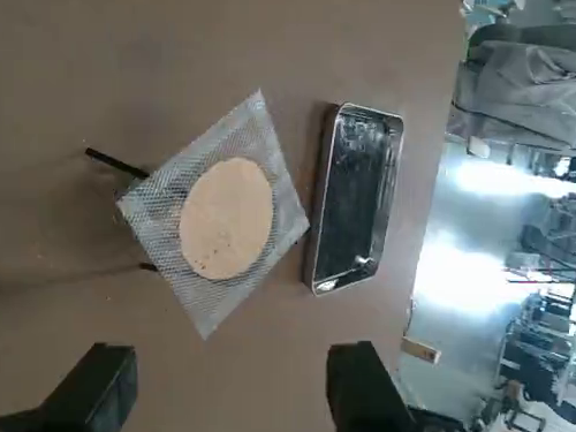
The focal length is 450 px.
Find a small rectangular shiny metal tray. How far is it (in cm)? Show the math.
Position in the image: (361, 138)
Edge pixels: (340, 287), (366, 108)
Size in pixels = sqrt((366 - 340)**2 + (287 - 108)**2) = 181 px
Physical size ~ 26.7 cm
Depth = focal length * physical size / size in pixels = 450 * 26.7 / 181 = 66.4 cm
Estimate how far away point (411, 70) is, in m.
0.73
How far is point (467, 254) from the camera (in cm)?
389.2
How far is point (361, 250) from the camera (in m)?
0.72
